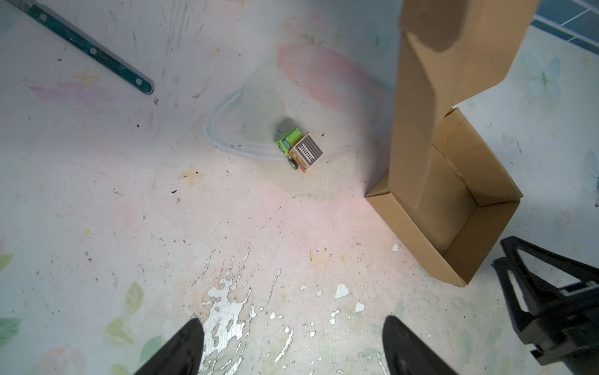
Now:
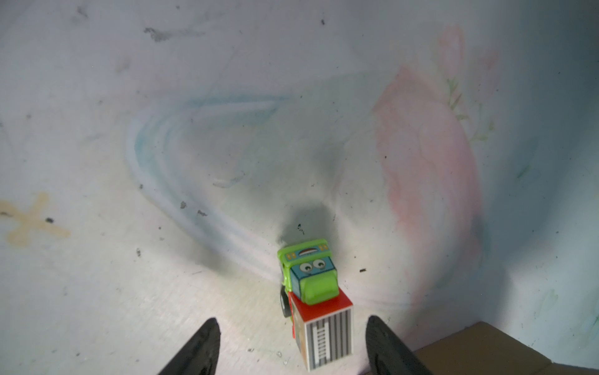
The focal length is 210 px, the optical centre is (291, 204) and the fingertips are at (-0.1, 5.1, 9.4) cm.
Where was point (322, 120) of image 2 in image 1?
[261, 85]
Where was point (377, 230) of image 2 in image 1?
[316, 113]
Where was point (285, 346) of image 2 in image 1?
[309, 189]
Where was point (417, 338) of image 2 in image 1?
[384, 157]
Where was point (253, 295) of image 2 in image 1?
[279, 170]
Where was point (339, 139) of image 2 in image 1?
[272, 88]
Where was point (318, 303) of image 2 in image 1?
[296, 140]
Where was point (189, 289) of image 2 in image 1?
[252, 178]
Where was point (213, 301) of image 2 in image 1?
[264, 179]
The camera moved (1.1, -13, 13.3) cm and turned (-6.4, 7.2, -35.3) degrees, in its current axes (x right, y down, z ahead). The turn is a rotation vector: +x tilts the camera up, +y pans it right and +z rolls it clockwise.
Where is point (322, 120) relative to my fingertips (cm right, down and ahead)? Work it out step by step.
In image 1: (261, 85)
Lens distortion: small, but non-square pixels can throw off triangulation
Depth by eye ≈ 11.5 cm
Right of the camera ≈ 1.7 cm
Down from the camera ≈ -4.3 cm
From the fingertips = (right, down, depth) - fingertips = (1.7, -4.3, 11.5) - (-0.1, 5.1, 9.4) = (1.8, -9.4, 2.1) cm
Between the fingers? no
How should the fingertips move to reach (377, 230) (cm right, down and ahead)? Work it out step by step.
In image 1: (316, 113)
Lens distortion: small, but non-square pixels can throw off triangulation
Depth by eye ≈ 14.5 cm
Right of the camera = (x - centre x) * depth / focal length = (377 - 291) * 14.5 / 210 = 5.9 cm
Down from the camera = (y - centre y) * depth / focal length = (230 - 204) * 14.5 / 210 = 1.8 cm
From the fingertips = (right, down, depth) - fingertips = (5.9, 1.8, 14.5) - (-0.1, 5.1, 9.4) = (6.0, -3.3, 5.1) cm
Between the fingers? no
